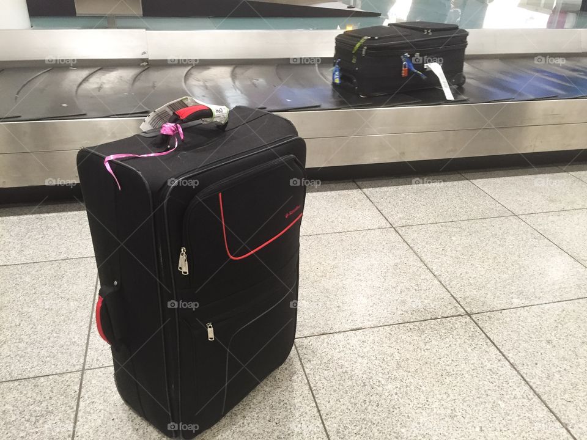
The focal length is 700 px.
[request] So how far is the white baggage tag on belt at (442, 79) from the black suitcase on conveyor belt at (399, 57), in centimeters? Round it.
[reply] Close to 24 cm.
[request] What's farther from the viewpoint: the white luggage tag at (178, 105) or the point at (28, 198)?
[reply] The point at (28, 198) is deeper.
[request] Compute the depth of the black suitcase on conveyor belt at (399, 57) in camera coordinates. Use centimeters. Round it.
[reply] About 326 cm.
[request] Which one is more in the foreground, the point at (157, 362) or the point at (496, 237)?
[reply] Should be the point at (157, 362).
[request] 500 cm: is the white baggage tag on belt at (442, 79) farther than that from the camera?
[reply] no
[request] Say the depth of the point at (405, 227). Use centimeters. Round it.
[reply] Somewhere near 296 cm.
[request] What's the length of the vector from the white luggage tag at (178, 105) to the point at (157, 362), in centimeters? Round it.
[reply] Approximately 74 cm.
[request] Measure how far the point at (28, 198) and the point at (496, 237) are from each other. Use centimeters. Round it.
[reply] My estimate is 198 cm.
